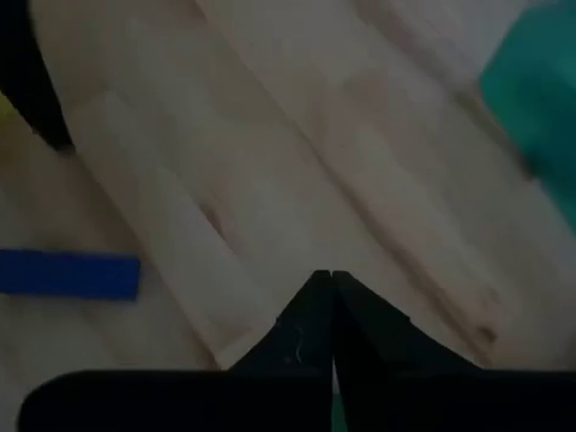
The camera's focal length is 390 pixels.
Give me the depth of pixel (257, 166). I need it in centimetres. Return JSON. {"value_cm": 26.8}
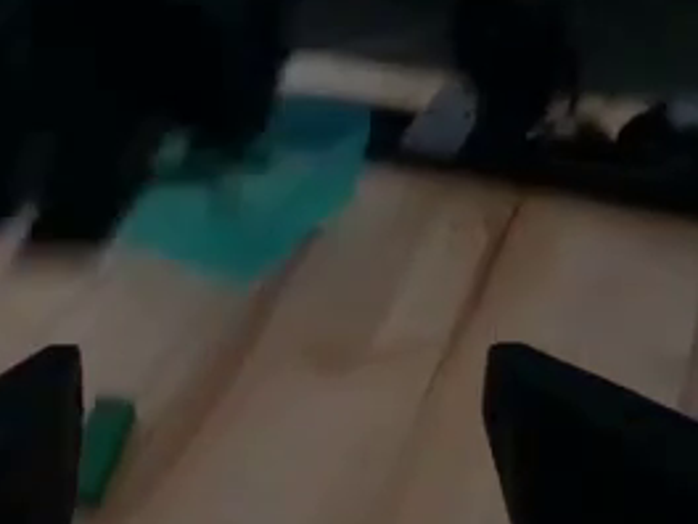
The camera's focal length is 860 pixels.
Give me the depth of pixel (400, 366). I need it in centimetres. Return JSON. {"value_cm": 57.6}
